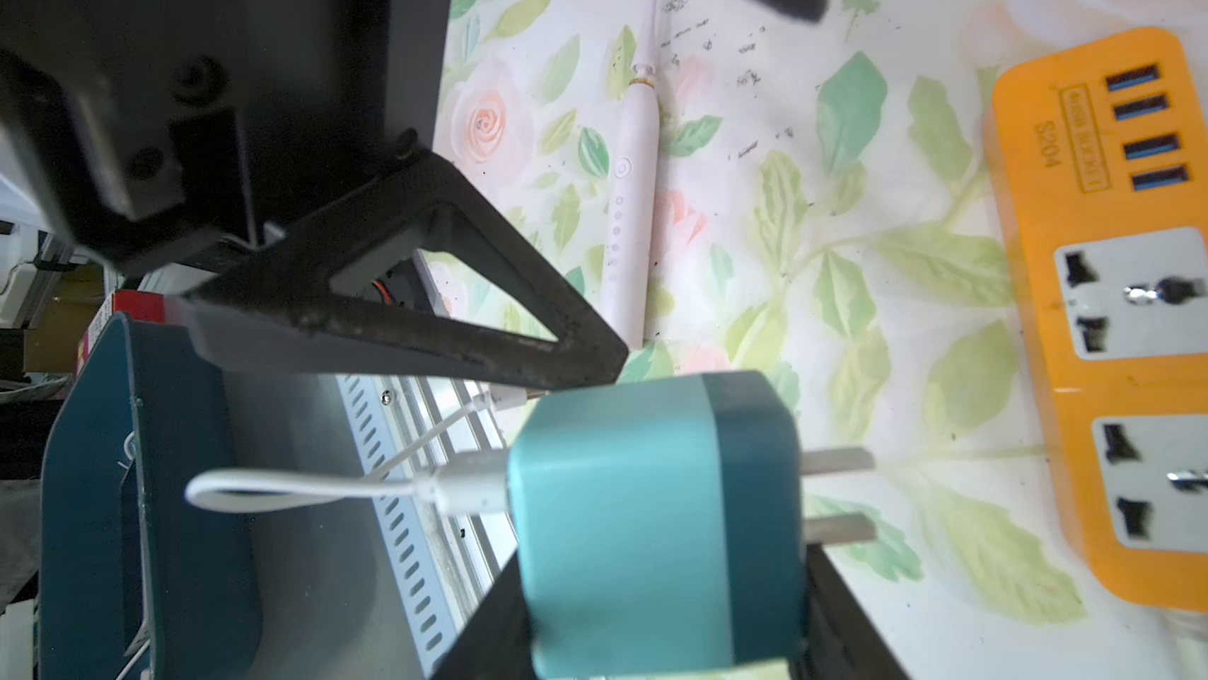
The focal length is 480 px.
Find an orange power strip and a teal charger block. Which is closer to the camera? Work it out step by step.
Orange power strip: at (1185, 498), depth ≈ 13.1 cm
Teal charger block: at (653, 472), depth ≈ 7.2 cm
Depths: 7.2 < 13.1
Closer to the camera: teal charger block
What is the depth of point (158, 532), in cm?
36.3
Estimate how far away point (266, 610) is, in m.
0.40
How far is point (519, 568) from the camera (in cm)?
8.1
